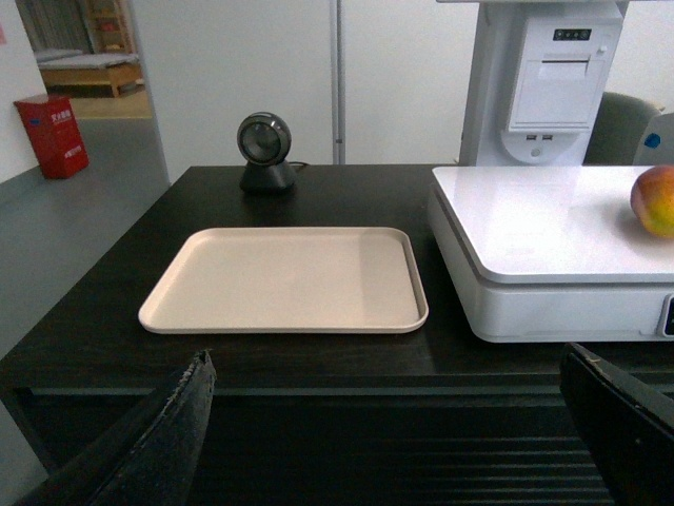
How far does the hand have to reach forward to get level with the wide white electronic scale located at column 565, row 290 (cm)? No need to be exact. Looks like 22 cm.
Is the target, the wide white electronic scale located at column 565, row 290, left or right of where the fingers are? Right.
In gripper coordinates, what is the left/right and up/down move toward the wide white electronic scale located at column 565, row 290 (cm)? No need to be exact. Shift 18 cm right and 14 cm down.
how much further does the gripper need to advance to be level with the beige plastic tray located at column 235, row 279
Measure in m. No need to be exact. 0.35 m or so.
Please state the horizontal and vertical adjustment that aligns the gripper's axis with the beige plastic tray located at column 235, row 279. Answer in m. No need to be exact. It's 0.14 m left and 0.21 m down in the gripper's frame.
